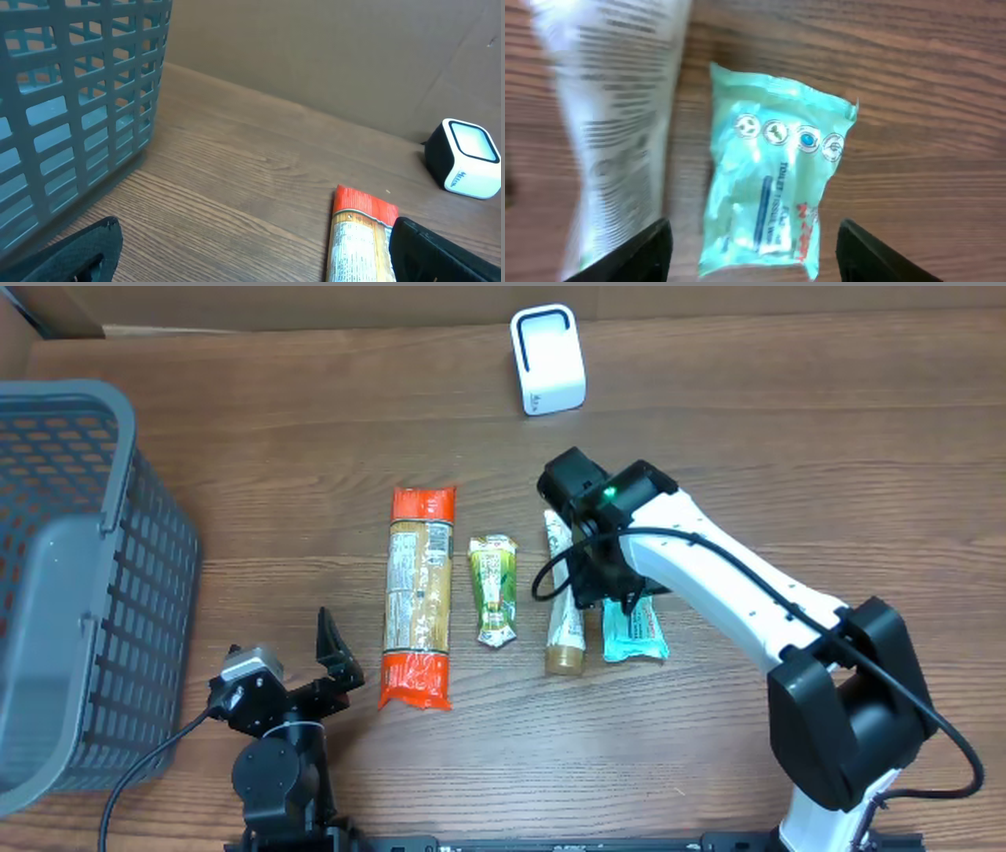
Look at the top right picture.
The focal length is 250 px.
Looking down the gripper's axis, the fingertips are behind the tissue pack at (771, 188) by 4cm.
